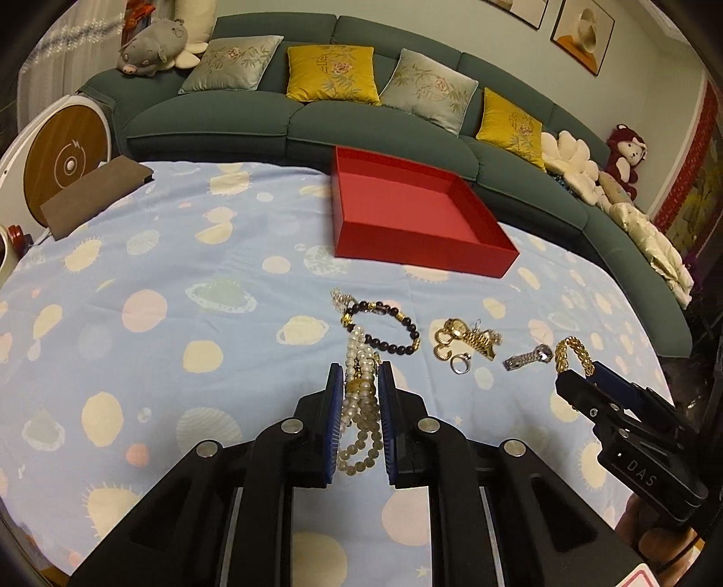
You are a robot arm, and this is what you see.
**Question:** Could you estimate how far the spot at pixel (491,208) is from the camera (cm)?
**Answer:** 100.8 cm.

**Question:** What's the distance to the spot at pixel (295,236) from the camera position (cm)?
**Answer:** 31.6 cm.

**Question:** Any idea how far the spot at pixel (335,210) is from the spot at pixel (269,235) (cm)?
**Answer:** 8.9 cm.

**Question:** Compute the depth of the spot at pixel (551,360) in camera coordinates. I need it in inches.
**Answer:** 11.2 in.

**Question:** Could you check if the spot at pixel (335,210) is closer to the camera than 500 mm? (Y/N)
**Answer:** Y.

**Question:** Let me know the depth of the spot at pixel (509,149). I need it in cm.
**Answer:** 109.6 cm.

